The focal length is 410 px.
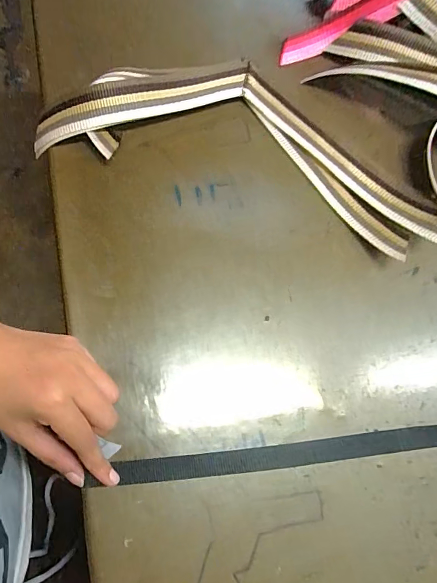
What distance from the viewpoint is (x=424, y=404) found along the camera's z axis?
33.4 centimetres

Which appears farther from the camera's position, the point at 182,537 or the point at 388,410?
the point at 388,410

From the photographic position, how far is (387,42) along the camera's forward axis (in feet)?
1.31

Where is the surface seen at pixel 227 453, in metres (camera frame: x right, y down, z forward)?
(0.004, 0.120, 0.295)

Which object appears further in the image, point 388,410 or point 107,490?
point 388,410

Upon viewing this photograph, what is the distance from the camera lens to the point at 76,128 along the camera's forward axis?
0.33m

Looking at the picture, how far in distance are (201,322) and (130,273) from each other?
69 millimetres

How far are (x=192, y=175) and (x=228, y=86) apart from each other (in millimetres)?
85

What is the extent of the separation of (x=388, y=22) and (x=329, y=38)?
46mm

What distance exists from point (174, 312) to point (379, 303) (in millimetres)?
165

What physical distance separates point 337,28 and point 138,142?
20.7 cm

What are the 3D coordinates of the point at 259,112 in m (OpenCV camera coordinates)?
(0.030, -0.157, 0.387)

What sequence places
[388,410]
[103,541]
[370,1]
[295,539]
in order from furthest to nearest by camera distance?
[370,1] > [388,410] > [295,539] > [103,541]

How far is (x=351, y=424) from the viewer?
320 mm

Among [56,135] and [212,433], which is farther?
[56,135]

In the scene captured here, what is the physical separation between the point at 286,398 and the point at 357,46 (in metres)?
0.32

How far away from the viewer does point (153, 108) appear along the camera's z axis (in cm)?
35.1

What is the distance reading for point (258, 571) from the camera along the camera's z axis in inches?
10.93

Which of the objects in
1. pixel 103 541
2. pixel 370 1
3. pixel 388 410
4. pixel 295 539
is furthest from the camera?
pixel 370 1

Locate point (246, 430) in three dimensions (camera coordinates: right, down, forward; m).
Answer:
(0.017, 0.104, 0.303)

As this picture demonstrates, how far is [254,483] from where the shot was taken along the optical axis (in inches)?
11.51

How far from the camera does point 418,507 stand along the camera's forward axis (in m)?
0.31

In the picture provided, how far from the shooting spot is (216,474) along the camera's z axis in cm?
28.9
